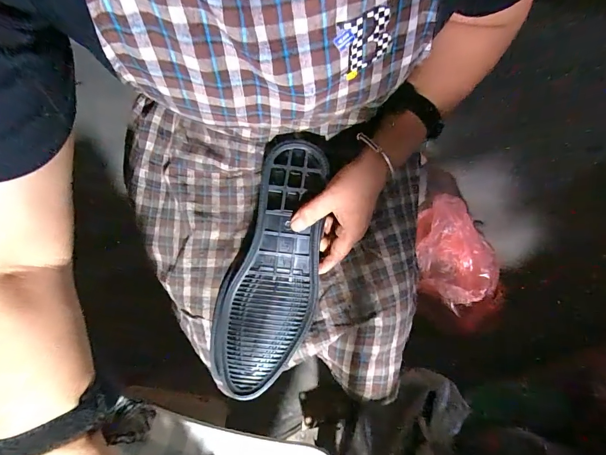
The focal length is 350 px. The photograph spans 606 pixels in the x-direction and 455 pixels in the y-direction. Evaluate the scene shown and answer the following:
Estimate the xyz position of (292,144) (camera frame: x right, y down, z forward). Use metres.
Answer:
(-0.011, -0.093, 0.388)

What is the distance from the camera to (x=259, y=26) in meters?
0.243

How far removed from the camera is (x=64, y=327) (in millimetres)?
272

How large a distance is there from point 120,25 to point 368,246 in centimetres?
32.8

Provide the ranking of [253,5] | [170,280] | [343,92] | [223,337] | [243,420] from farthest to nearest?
[243,420]
[170,280]
[223,337]
[343,92]
[253,5]

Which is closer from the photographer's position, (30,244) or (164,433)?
(30,244)

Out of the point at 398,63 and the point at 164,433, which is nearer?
the point at 398,63

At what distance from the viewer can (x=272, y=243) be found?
40.4 cm

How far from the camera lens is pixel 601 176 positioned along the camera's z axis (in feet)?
2.382

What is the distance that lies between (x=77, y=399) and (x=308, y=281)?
0.238m

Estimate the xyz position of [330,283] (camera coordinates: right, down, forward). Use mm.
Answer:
(34, 70, 432)

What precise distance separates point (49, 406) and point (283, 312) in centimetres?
22.5

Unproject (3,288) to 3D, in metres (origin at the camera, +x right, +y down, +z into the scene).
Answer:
(-0.206, 0.042, 0.240)

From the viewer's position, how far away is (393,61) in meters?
0.297

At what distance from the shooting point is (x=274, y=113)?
31.7 centimetres

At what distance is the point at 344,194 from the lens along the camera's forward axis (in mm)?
376

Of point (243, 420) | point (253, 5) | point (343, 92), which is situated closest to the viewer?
point (253, 5)

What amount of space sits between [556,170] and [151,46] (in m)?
0.885

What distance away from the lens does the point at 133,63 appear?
0.861 feet

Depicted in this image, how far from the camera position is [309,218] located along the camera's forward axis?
388 millimetres

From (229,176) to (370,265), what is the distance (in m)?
0.216

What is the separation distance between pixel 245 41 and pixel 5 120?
0.516 ft

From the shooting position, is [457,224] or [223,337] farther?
[457,224]
